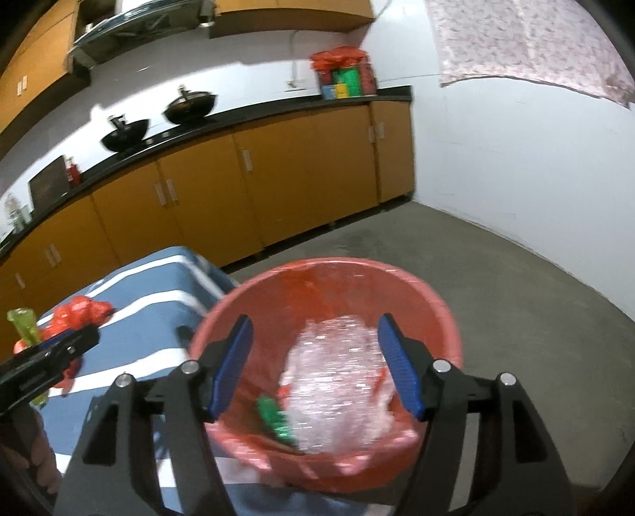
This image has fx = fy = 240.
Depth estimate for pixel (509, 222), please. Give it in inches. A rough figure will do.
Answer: 41 inches
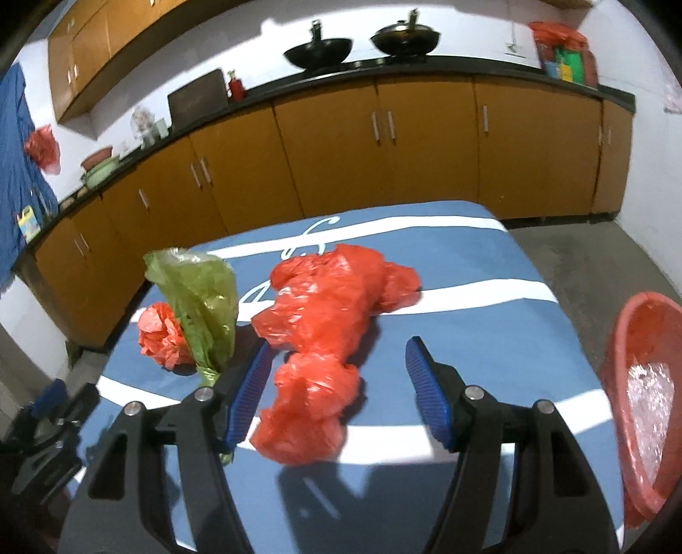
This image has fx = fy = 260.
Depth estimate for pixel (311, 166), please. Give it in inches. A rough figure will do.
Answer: 37 inches
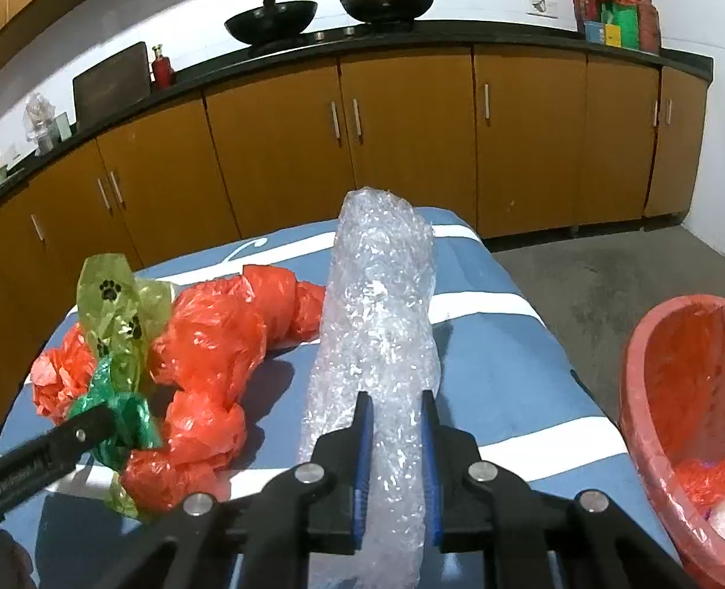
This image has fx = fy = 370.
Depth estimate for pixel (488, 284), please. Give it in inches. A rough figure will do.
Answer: 12 inches
